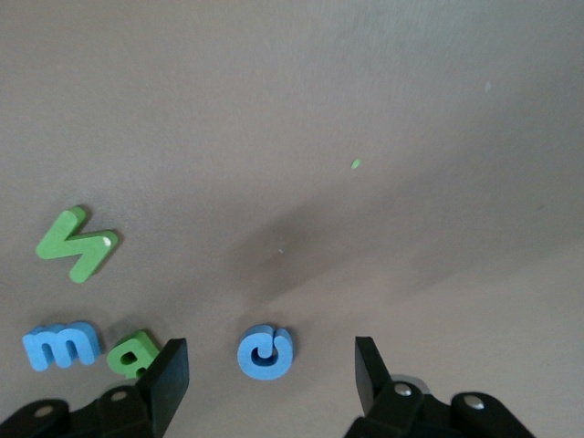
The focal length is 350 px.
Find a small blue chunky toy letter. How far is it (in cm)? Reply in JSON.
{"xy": [266, 350], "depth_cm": 19.6}
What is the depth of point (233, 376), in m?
0.211
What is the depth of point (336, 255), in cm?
19.1
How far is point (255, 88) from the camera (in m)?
0.170
